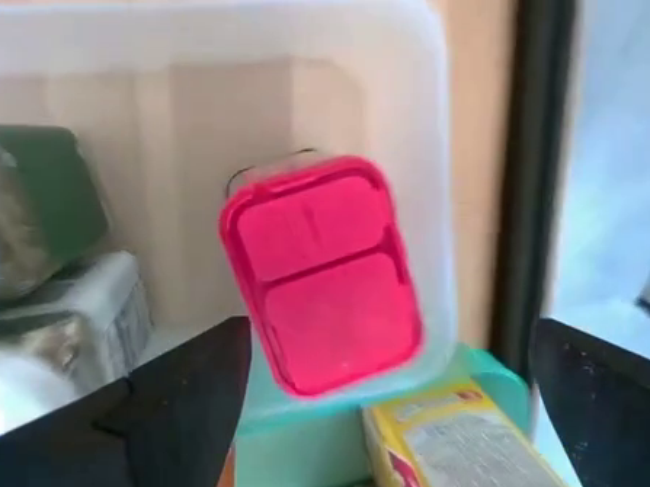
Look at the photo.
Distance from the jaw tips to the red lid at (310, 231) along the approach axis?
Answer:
2.7 cm more.
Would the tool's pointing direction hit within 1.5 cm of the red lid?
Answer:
No.
